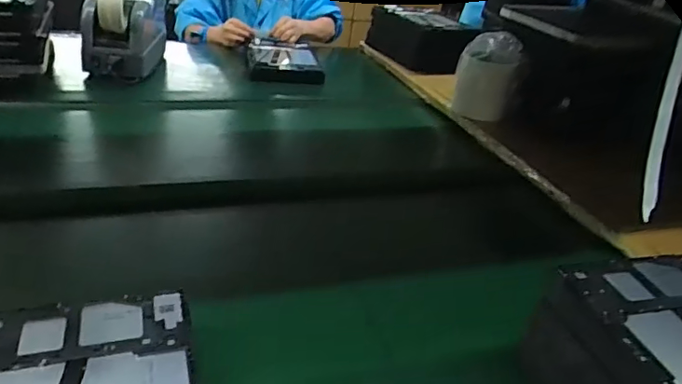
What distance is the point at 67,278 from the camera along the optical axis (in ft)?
2.629

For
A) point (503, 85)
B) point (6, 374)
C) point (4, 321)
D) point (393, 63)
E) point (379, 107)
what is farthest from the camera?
point (379, 107)

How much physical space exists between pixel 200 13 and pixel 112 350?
1074 mm

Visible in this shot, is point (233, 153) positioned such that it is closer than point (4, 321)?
No

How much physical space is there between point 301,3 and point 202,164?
18.87 inches

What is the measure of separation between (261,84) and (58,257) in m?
0.488

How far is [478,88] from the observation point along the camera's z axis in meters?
0.861

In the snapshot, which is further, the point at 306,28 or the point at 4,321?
the point at 306,28

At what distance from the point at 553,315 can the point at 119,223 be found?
2.112 feet

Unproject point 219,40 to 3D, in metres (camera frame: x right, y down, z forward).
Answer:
(-0.273, -0.340, 1.202)

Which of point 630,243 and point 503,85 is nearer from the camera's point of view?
point 630,243

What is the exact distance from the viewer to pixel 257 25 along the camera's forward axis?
4.433ft

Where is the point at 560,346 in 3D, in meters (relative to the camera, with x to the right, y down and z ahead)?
(0.170, 0.120, 0.416)

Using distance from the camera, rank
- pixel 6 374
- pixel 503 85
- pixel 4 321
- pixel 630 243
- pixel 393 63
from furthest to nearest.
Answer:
1. pixel 393 63
2. pixel 503 85
3. pixel 630 243
4. pixel 4 321
5. pixel 6 374

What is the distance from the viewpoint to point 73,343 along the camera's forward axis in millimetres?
373

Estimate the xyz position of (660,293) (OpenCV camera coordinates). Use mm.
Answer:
(236, 75, 395)

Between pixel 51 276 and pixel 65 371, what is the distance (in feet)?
1.670

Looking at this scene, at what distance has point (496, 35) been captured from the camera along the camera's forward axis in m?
0.893

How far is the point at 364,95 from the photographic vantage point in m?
1.327

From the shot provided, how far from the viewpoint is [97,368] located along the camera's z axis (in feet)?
1.174

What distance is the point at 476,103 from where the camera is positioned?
0.872 metres

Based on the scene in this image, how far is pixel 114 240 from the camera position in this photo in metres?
0.815

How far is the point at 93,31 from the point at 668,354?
944 mm
